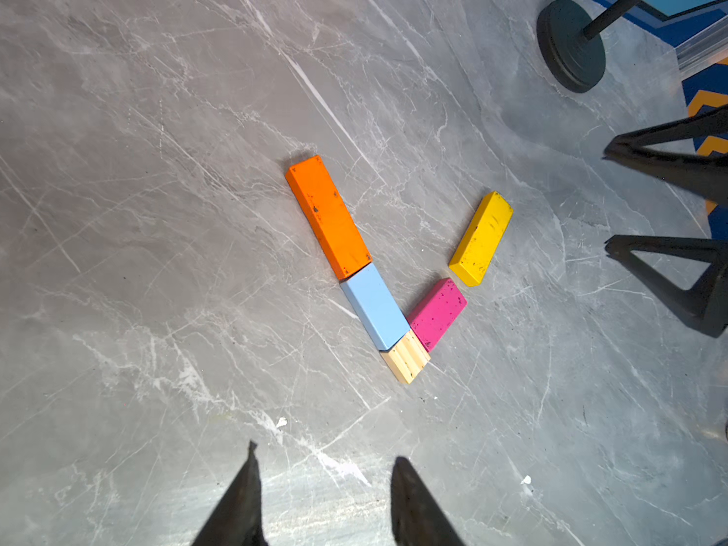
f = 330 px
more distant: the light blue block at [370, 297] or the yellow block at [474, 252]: The yellow block
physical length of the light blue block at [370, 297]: 6cm
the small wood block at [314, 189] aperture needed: 3cm
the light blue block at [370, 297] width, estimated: 3cm
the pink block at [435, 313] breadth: 3cm
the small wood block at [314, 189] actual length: 9cm
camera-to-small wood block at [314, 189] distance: 25cm
